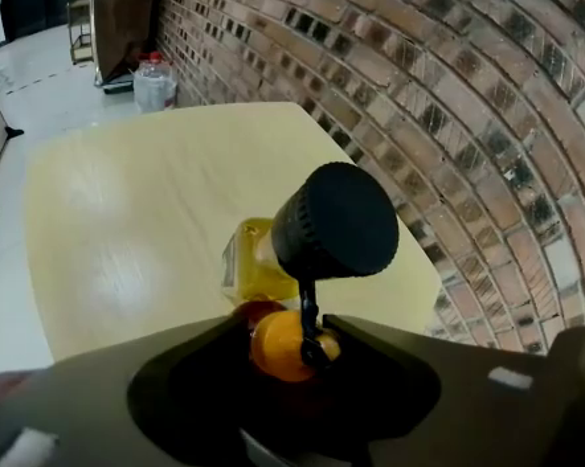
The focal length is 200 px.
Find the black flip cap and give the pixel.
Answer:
(334, 220)

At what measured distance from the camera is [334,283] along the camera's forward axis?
28.8 centimetres

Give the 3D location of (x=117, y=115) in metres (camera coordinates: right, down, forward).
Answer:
(-1.299, -0.863, 1.032)

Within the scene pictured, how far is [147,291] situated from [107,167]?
194 millimetres

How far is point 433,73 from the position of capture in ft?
0.850

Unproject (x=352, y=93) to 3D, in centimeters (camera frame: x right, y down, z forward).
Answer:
(14.1, -31.8, 38.7)

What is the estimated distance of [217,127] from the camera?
1.093ft

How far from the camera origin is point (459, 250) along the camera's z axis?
373 mm

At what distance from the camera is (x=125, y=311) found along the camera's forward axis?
0.541 feet

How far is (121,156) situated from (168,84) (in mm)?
1155

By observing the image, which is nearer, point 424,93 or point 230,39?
point 424,93

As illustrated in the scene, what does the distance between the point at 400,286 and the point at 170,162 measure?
1.463 ft

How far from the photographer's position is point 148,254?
0.200 metres

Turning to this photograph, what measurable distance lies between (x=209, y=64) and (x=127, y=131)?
73.8cm

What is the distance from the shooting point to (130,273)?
0.183 m

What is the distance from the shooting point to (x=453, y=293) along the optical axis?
41.8 centimetres

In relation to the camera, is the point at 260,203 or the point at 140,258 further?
the point at 260,203

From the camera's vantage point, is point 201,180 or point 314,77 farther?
point 314,77
